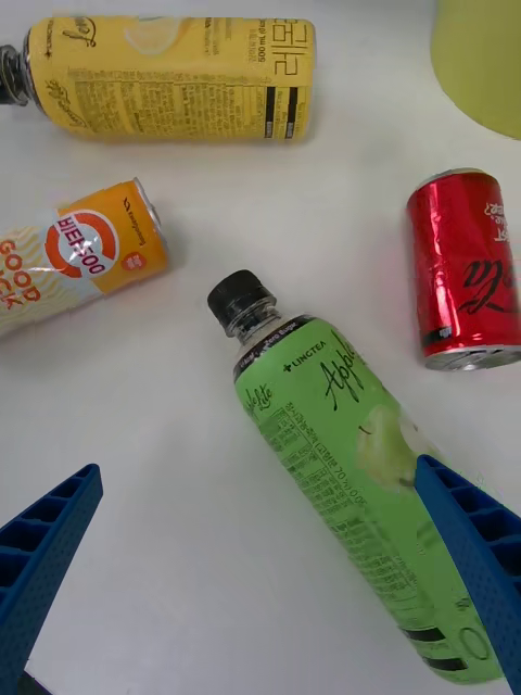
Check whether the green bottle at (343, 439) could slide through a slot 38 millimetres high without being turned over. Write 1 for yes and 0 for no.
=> 0
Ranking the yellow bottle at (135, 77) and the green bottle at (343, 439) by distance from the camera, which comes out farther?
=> the yellow bottle
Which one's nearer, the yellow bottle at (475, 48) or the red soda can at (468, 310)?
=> the red soda can
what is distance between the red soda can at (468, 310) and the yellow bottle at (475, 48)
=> about 183 millimetres
